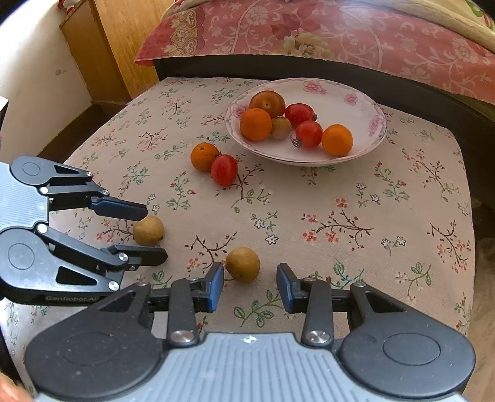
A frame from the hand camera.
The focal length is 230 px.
width across the red tomato at pixel (224, 166) ... 27 millimeters
point-to-point distance the red tomato at pixel (224, 166)–the orange fruit at pixel (255, 120) ... 58 millimeters
